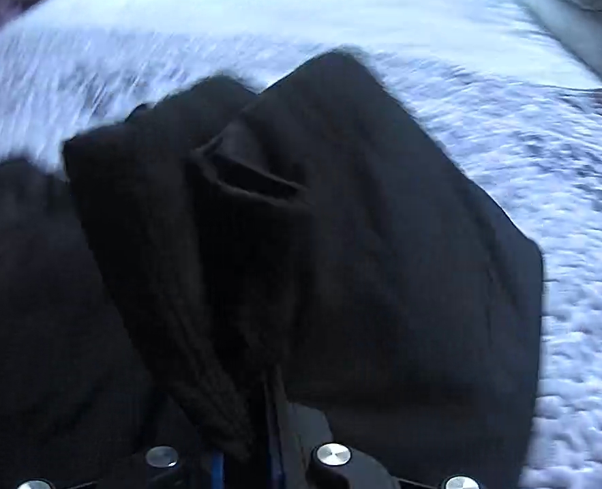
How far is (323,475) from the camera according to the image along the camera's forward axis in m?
0.071

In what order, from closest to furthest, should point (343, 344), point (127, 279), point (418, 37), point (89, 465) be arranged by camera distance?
1. point (127, 279)
2. point (343, 344)
3. point (89, 465)
4. point (418, 37)

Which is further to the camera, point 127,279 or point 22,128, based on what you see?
point 22,128

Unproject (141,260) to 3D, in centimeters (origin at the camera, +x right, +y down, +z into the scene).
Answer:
(-3.3, 0.3, 8.2)

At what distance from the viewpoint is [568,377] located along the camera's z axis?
0.833ft

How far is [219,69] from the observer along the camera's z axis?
526 mm

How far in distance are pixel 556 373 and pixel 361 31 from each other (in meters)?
0.618

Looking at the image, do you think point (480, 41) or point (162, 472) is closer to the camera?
point (162, 472)

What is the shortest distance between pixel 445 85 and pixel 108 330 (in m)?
0.532

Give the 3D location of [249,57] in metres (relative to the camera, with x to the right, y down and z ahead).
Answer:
(-0.067, -0.270, 0.558)

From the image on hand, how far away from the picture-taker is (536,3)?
0.819 metres

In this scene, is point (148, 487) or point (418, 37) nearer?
point (148, 487)

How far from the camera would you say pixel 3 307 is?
0.211m

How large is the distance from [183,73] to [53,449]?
0.475 metres

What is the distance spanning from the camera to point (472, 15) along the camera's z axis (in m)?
0.800

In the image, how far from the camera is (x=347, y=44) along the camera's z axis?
61.4 centimetres

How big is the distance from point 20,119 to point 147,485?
51.8 cm

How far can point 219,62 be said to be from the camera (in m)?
0.542

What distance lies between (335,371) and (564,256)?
0.310 m

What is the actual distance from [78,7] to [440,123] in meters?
0.803

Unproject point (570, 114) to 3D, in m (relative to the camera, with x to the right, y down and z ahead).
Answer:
(0.421, -0.201, 0.525)

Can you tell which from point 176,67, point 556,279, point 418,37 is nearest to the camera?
point 556,279

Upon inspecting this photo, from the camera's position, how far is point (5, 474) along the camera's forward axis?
169 millimetres
